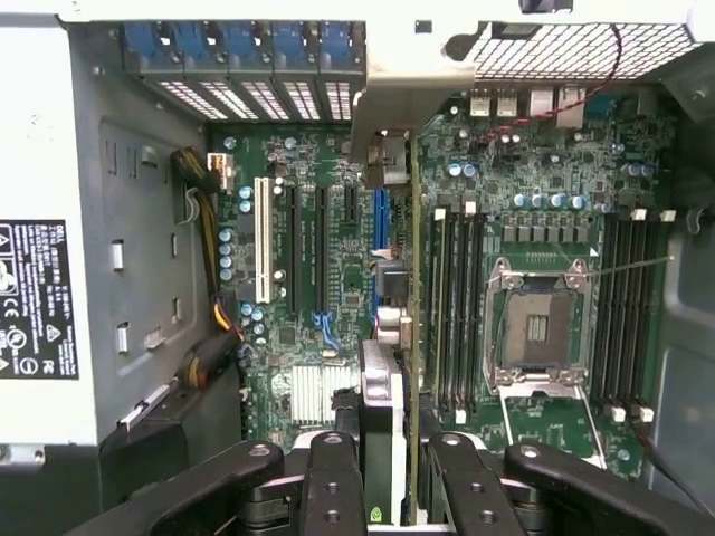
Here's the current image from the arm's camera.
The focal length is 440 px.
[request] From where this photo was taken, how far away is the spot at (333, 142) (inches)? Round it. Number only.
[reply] 12
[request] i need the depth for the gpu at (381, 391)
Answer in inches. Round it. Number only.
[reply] 5
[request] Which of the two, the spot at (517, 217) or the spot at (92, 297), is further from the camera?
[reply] spot at (517, 217)
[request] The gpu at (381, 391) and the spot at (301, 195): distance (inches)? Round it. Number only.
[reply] 8
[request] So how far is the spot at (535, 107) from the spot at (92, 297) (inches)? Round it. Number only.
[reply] 11
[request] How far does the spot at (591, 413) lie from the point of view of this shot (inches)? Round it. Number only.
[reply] 13
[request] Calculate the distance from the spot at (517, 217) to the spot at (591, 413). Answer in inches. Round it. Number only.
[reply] 6
